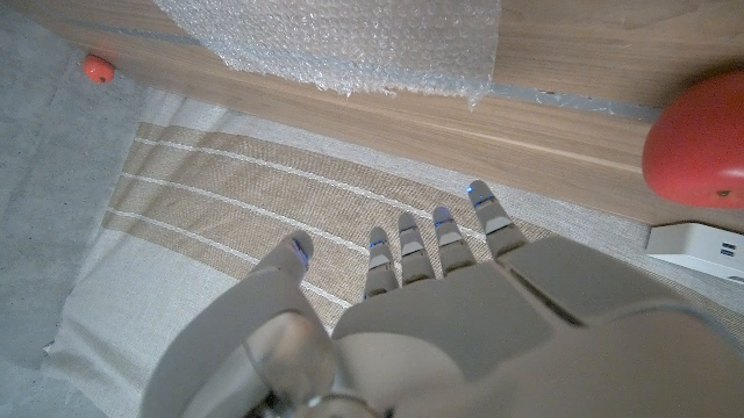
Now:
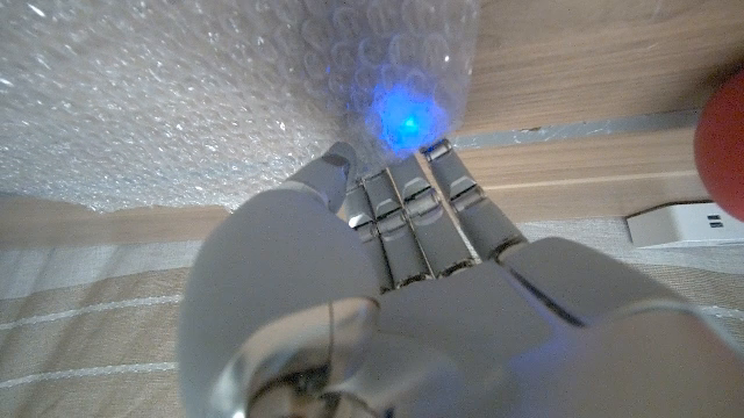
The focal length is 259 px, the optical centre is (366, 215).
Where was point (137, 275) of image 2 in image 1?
[237, 136]
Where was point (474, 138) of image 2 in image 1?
[506, 88]
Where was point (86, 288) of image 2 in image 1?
[202, 134]
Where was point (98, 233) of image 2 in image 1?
[221, 93]
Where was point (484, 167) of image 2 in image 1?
[514, 119]
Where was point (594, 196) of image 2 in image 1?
[615, 186]
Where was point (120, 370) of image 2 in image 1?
[215, 197]
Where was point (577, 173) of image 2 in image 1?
[593, 151]
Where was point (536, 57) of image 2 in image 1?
[546, 33]
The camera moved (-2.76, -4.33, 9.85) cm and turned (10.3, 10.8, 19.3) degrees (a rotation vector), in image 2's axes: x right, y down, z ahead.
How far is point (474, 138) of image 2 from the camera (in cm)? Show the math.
Same point in image 1: (506, 88)
Lens distortion: small, but non-square pixels can throw off triangulation
Depth: about 17.6 cm
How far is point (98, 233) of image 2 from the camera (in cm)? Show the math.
Same point in image 1: (221, 93)
Lens distortion: small, but non-square pixels can throw off triangulation
Depth: about 44.6 cm
